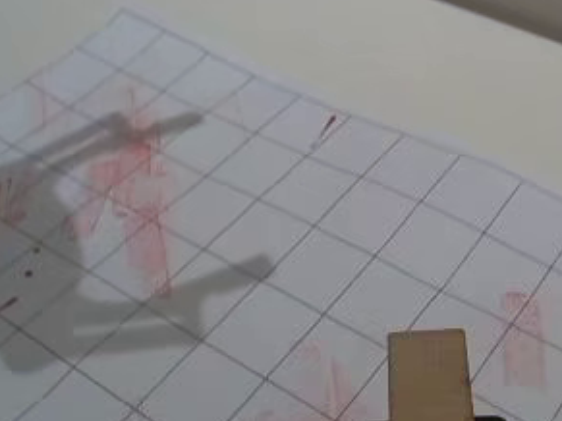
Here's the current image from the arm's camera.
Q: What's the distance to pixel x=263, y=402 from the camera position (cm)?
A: 22.4cm
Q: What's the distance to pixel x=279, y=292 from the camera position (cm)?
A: 24.7cm
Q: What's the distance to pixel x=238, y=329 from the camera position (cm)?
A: 24.1cm
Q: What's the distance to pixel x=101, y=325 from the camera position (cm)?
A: 25.1cm
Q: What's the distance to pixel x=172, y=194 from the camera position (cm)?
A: 28.1cm
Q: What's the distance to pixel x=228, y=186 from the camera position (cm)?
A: 28.0cm
